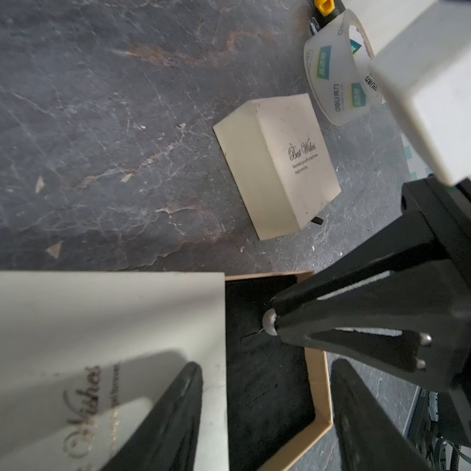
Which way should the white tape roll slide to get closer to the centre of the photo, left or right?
left
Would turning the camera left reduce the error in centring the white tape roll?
no
